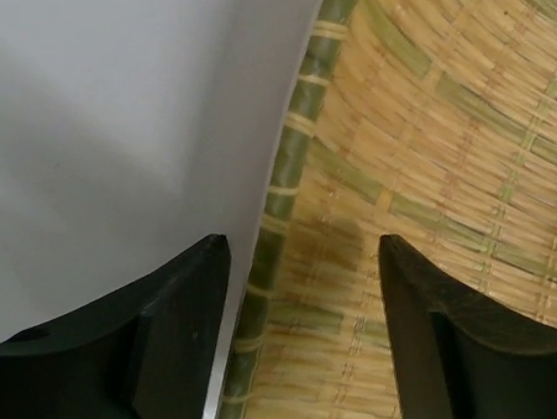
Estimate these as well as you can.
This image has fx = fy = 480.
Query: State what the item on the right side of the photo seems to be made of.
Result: Woven bamboo or similar strips
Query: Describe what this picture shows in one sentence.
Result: Two black gripper fingers are over a tan woven item with a green bound rim, next to a plain pale grey surface.
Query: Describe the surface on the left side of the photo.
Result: Plain, smooth and pale grey
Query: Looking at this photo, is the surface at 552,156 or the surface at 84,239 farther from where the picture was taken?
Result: surface at 552,156
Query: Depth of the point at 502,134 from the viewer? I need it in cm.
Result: 16.9
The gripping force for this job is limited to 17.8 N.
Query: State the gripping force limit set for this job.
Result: The gripping force limit is 17.8 N.
